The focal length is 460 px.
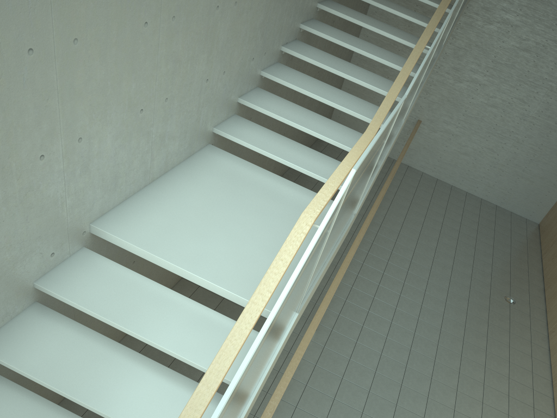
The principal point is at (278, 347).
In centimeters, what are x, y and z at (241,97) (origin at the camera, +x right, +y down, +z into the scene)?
(-37, -247, 458)

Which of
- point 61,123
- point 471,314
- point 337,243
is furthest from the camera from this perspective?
point 471,314

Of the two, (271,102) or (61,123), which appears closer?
(61,123)

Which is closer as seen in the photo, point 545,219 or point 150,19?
point 150,19

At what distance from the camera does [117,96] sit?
9.27 feet

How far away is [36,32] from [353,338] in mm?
4175

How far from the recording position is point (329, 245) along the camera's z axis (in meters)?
3.03

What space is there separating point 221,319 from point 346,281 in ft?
11.4

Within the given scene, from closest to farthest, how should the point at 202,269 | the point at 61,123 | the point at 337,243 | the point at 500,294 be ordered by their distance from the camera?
1. the point at 61,123
2. the point at 202,269
3. the point at 337,243
4. the point at 500,294

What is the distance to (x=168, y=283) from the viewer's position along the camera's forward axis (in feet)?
16.7

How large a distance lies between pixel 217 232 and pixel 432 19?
10.1ft

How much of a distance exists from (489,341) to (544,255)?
3167mm

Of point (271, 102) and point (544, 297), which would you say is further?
point (544, 297)

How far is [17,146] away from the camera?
2.29 meters

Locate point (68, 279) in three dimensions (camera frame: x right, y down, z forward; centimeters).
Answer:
(-136, -44, 298)

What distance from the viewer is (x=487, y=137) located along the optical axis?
8.65 metres

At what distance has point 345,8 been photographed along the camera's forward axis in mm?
5698

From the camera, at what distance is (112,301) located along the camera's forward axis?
2962 mm

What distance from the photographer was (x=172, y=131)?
3.65m

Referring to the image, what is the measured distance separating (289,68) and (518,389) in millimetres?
4605

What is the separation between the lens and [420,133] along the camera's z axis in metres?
9.02

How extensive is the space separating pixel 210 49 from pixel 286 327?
7.93ft

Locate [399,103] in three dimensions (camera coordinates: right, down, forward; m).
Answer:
(0.84, -1.70, 3.22)
